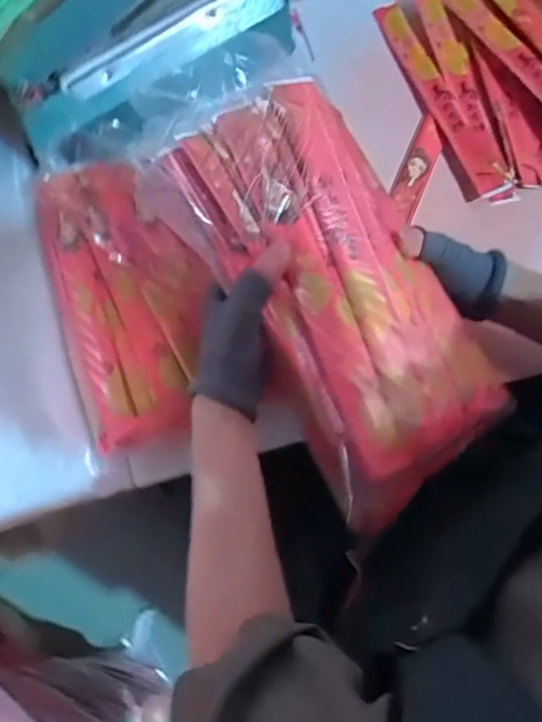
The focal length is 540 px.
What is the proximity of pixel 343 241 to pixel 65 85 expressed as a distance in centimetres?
33.8

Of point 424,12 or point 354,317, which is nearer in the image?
point 354,317

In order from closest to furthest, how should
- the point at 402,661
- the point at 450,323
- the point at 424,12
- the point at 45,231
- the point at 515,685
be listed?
the point at 515,685 < the point at 402,661 < the point at 450,323 < the point at 45,231 < the point at 424,12

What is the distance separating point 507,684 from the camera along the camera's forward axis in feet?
0.636

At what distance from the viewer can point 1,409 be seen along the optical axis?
58.1 cm

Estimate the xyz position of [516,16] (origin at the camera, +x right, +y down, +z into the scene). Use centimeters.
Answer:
(25.4, -35.6, 55.9)

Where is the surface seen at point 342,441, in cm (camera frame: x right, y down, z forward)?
(4.6, 5.2, 35.0)

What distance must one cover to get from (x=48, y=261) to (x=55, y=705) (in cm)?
48.4

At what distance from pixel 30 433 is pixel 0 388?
5.8 cm

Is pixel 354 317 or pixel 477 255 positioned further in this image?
pixel 477 255

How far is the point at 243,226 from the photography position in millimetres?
377

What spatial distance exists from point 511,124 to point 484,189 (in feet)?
0.298

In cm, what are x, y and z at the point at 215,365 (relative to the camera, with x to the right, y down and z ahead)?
(-3.7, 0.3, 36.3)

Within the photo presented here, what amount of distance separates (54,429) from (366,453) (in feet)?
1.306

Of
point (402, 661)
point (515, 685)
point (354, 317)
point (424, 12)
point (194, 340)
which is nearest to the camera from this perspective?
point (515, 685)

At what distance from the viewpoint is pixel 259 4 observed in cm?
55.0

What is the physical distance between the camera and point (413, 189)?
1.795 ft

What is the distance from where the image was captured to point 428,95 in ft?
1.873

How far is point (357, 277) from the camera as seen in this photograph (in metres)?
0.360

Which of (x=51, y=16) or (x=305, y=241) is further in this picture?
(x=51, y=16)

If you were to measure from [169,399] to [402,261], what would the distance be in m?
0.218

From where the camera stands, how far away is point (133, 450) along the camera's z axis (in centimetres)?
47.0

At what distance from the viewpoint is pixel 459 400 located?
14.55 inches
